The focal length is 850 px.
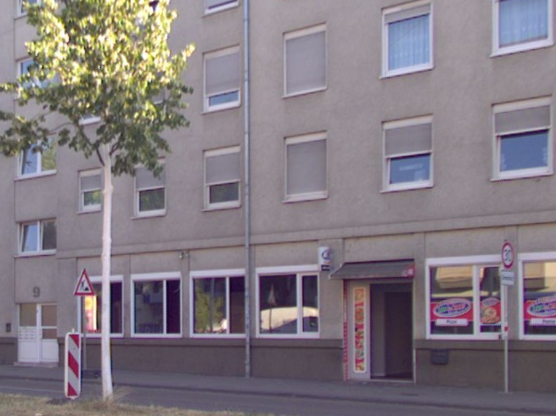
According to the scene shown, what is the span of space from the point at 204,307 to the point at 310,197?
28.0 ft

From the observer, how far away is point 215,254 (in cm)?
2373

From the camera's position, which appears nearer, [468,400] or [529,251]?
[468,400]

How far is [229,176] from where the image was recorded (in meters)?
23.8

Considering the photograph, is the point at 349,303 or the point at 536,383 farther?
the point at 349,303

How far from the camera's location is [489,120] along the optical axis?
68.0ft

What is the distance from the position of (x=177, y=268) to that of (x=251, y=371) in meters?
3.70

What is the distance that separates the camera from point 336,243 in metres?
22.0

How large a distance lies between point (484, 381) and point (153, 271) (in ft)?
31.4

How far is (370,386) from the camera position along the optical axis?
820 inches

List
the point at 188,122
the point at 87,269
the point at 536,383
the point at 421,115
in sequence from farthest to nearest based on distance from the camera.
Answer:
1. the point at 87,269
2. the point at 421,115
3. the point at 536,383
4. the point at 188,122

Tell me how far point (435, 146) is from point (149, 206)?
1007 centimetres

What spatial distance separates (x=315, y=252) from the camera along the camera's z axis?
2236 cm

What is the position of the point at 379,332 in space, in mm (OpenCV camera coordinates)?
(2599, 3222, 23325)

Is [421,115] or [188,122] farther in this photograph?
[421,115]

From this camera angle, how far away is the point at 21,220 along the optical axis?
27.5 metres

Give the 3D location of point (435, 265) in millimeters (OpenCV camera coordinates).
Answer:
(3537, 1351, 20966)

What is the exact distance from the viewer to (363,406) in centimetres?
1731

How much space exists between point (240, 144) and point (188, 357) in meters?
5.94

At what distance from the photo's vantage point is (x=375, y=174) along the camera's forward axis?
21769mm

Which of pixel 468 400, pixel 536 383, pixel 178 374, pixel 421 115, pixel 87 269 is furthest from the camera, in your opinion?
pixel 87 269

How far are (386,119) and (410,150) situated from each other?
3.17 feet

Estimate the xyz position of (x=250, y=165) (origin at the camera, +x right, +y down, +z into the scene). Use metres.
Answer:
(-0.78, -1.11, 23.41)
